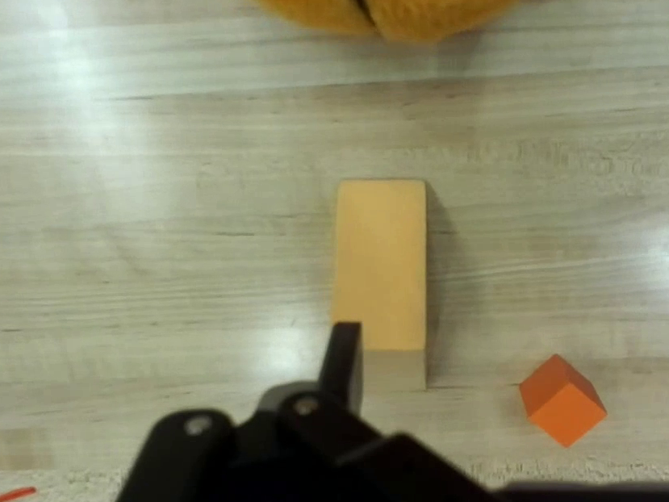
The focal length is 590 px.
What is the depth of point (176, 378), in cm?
29.6
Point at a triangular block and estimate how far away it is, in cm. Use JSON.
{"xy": [562, 401], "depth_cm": 26.9}
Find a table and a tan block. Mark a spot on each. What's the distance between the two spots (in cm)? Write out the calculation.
Table: at (101, 314), depth ~ 28.3 cm
Tan block: at (380, 264), depth ~ 24.3 cm
Difference in the image plane ~ 13.8 cm
Depth difference = 28.3 - 24.3 = 4.0 cm
Total distance = sqrt(difference in the image plane**2 + depth difference**2) = sqrt(13.8**2 + 4.0**2) = 14.4 cm
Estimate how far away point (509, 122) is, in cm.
24.7
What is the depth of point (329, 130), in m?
0.25
